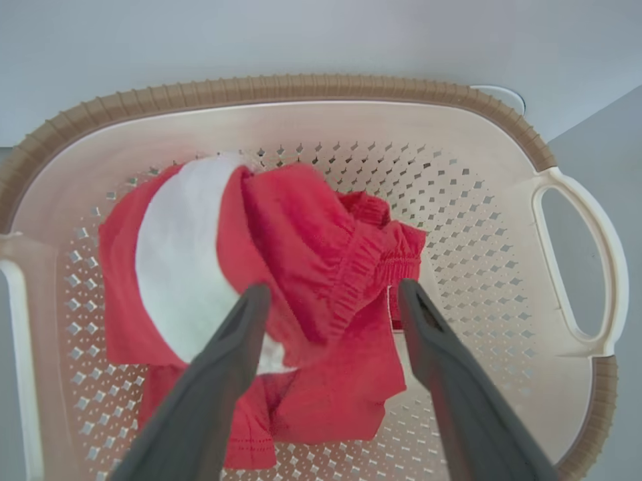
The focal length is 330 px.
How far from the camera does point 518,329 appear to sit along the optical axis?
207mm

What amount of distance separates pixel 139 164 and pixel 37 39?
2.32 inches

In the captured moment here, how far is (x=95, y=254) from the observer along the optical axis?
16.9cm

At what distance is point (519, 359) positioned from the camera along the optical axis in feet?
0.672

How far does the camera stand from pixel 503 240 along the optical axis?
20.7cm

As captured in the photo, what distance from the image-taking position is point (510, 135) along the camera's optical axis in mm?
175

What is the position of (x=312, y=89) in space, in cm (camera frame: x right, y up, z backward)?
(-0.4, 7.3, -15.7)

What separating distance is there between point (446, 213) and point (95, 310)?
0.748 ft

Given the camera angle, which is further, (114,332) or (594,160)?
(594,160)

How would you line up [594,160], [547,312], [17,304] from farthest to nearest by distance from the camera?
1. [594,160]
2. [547,312]
3. [17,304]

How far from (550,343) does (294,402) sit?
0.156m

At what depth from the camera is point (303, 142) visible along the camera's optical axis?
18.7 cm

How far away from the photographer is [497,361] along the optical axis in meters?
0.221

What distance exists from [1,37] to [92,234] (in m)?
0.086

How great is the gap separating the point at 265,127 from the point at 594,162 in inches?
16.41

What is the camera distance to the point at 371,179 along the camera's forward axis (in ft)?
0.754

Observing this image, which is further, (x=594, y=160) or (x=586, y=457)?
(x=594, y=160)

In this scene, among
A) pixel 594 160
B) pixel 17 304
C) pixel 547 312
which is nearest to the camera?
pixel 17 304

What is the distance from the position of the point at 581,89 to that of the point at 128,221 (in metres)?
0.266

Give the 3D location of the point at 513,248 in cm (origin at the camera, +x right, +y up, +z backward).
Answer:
(12.4, -0.6, -20.3)

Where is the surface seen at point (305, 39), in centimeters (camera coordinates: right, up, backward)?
(-0.7, 8.7, -13.8)

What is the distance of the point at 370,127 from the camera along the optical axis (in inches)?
7.18

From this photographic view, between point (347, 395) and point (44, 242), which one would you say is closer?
point (44, 242)
